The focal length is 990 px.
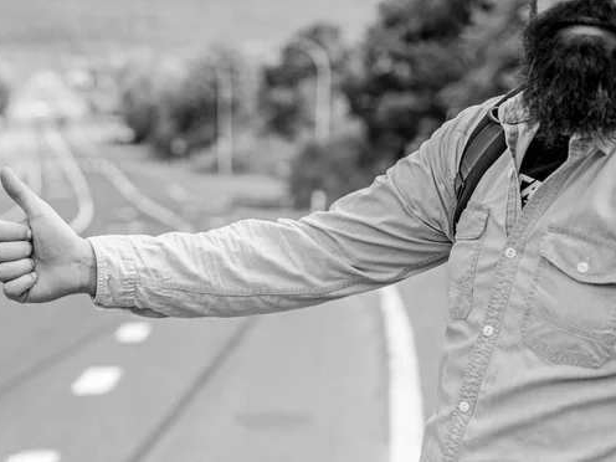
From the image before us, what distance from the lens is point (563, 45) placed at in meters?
1.70

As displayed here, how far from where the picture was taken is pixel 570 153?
1.73 meters

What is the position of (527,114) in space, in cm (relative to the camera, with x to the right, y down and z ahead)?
(41, -22, 186)

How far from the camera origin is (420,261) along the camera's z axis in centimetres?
220

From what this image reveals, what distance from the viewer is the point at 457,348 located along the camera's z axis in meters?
1.83

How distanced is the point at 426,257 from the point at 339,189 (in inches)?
1203

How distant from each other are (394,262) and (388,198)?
154mm

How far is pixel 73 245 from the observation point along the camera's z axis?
6.59 ft

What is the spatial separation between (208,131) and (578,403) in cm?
6761

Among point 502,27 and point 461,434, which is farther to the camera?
point 502,27

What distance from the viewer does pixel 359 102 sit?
1386 inches

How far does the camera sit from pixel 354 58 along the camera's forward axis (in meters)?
36.0

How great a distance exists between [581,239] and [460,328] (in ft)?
0.98

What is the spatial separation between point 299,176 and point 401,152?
11.9 feet

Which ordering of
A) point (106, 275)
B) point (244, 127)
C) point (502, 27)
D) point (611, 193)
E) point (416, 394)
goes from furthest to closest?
point (244, 127), point (502, 27), point (416, 394), point (106, 275), point (611, 193)

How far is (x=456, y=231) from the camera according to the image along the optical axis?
1939 millimetres

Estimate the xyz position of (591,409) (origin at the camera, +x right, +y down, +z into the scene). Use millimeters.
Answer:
(466, 293, 1645)

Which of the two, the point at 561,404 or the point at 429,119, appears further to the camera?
the point at 429,119

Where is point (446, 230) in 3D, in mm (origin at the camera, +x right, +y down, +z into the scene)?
(288, -1, 2076)

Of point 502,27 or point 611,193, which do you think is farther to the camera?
point 502,27

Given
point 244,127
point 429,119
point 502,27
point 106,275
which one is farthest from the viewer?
point 244,127

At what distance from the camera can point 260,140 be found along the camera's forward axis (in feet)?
216

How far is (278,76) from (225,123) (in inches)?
406
